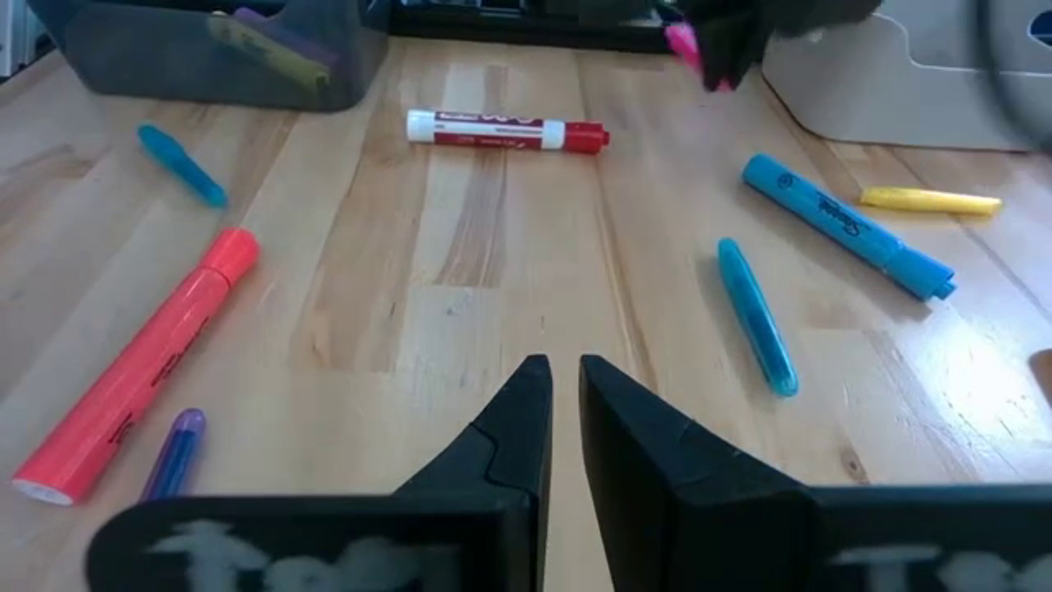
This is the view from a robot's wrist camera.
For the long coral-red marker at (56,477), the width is 2 centimetres.
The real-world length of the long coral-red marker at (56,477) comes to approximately 12 centimetres.
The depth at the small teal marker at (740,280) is 25 centimetres.
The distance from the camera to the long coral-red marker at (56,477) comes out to 16 centimetres.
